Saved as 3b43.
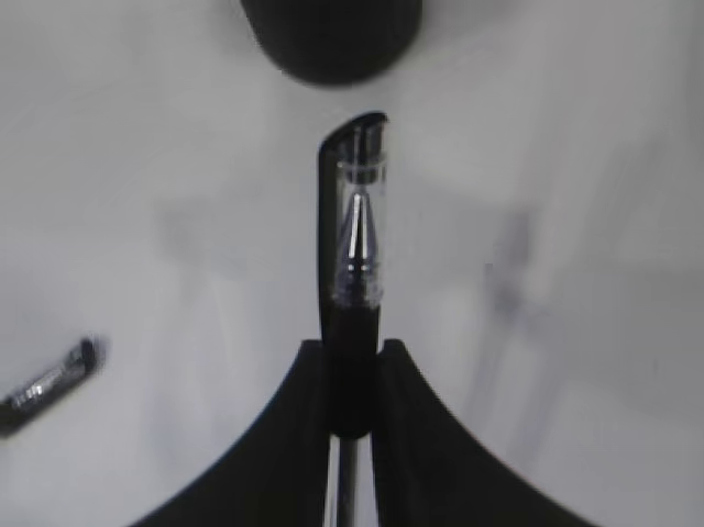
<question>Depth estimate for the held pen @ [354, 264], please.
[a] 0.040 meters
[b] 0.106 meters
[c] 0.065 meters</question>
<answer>b</answer>
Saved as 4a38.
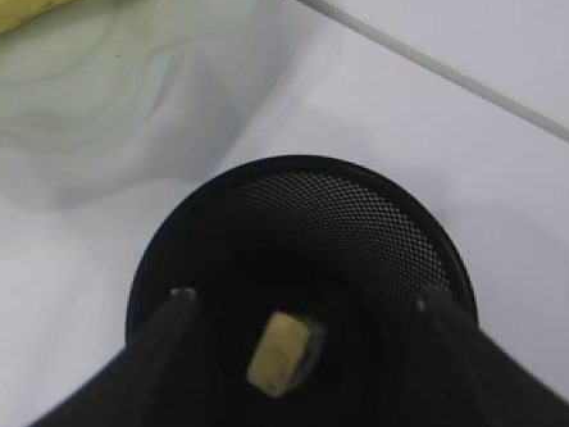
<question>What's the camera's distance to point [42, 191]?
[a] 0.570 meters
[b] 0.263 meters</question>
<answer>b</answer>
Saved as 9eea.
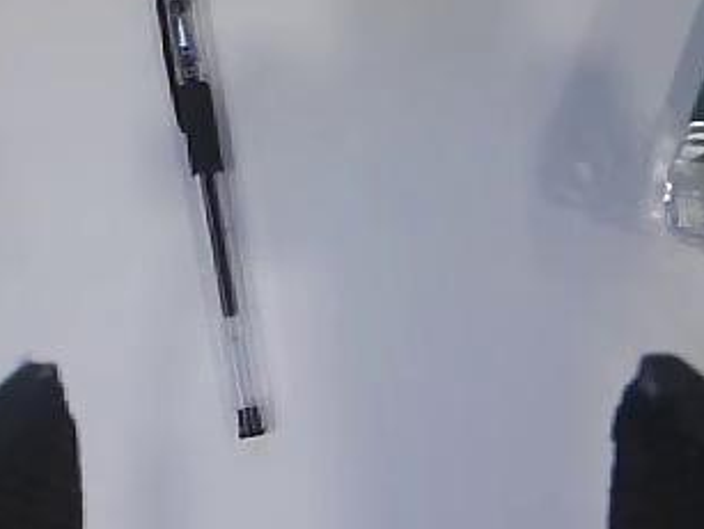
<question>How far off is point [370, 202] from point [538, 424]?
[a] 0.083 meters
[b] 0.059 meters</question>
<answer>a</answer>
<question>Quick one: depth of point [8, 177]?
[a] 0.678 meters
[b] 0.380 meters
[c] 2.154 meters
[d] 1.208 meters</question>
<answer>b</answer>
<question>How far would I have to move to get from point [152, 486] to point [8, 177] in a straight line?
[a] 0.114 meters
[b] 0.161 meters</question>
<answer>a</answer>
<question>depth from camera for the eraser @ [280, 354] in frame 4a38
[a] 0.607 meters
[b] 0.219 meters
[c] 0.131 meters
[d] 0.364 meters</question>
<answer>b</answer>
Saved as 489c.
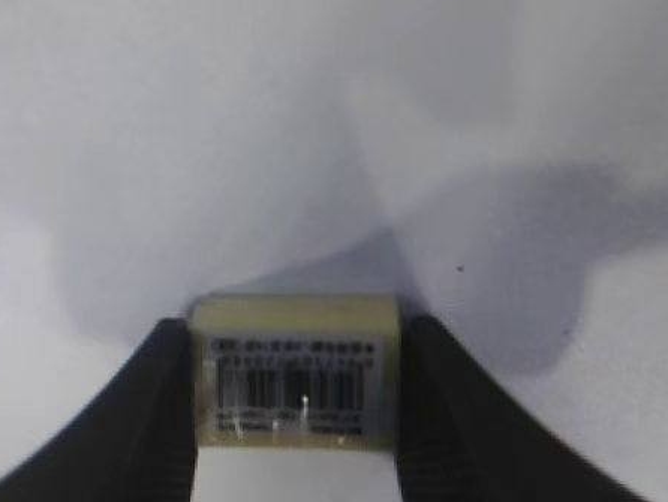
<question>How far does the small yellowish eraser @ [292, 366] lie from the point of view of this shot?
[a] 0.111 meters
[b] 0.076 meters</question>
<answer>a</answer>
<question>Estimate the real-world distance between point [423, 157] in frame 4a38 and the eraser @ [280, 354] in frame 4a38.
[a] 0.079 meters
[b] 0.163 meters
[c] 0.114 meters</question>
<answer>c</answer>
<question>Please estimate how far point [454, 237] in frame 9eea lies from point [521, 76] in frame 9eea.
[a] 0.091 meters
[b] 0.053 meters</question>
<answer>b</answer>
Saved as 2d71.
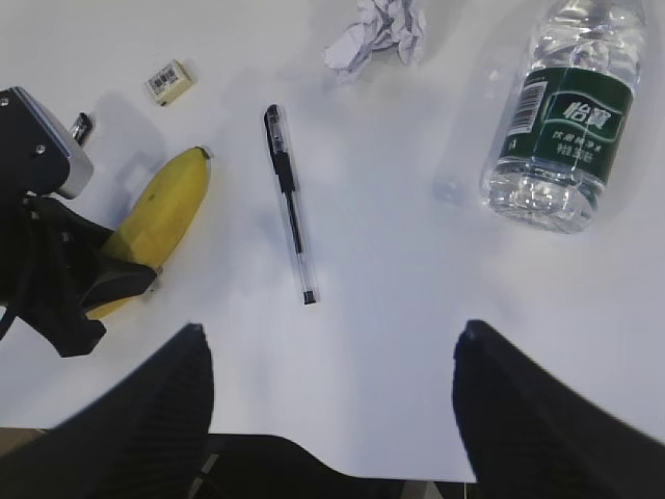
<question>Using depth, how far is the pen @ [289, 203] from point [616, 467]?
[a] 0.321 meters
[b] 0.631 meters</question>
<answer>a</answer>
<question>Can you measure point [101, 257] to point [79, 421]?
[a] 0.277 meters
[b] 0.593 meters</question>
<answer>a</answer>
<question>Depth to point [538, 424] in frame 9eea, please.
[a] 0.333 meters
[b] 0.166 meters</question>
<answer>a</answer>
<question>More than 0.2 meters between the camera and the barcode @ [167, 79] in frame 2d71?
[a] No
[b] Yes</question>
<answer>b</answer>
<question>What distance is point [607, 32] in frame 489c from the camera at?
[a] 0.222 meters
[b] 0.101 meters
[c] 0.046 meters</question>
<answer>b</answer>
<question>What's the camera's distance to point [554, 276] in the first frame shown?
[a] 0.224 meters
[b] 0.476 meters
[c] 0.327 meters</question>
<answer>a</answer>
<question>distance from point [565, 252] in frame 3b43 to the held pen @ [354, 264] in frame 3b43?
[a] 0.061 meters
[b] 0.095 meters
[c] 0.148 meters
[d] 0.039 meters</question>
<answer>c</answer>
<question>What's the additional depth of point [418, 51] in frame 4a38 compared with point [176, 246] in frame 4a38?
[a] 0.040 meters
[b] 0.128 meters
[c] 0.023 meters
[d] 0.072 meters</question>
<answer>b</answer>
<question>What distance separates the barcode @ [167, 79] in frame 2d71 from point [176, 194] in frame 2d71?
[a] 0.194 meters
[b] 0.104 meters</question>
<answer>b</answer>
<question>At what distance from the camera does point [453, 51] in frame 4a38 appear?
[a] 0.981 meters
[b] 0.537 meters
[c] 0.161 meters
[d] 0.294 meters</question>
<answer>d</answer>
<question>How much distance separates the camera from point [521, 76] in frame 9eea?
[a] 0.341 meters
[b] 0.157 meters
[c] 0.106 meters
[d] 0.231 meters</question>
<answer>a</answer>
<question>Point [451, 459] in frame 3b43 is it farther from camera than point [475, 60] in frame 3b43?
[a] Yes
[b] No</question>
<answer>b</answer>
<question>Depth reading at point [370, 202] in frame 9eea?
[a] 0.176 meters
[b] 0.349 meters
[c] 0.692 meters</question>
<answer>b</answer>
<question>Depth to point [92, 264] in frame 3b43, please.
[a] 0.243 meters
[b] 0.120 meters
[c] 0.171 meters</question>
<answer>a</answer>
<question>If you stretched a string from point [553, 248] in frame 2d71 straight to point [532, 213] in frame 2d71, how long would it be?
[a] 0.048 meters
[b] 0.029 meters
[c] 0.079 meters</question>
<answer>a</answer>
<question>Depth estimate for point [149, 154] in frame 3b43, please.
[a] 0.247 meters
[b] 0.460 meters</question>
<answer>a</answer>
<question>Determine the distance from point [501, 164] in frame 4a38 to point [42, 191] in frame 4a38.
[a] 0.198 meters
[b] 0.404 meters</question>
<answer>a</answer>
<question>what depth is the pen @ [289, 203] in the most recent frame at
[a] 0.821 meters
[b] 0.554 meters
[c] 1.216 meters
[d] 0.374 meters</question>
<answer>d</answer>
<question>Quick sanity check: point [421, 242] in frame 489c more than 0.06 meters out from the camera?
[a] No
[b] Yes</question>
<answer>b</answer>
